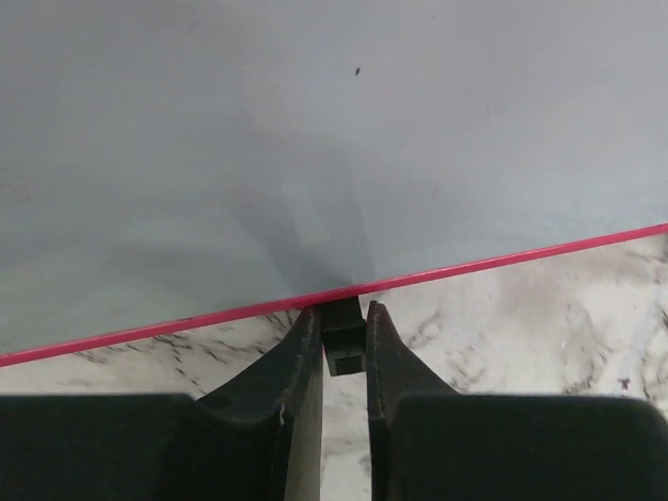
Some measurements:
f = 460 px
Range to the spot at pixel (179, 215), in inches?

Roughly 5.6 in from the viewpoint.

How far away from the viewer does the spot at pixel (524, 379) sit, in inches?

7.3 in.

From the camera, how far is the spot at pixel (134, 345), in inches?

Looks like 6.4 in.

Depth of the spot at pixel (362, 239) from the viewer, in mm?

Looks like 150 mm.

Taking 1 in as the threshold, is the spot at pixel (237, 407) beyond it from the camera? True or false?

true

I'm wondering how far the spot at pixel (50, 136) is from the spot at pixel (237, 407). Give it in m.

0.103 m or so.

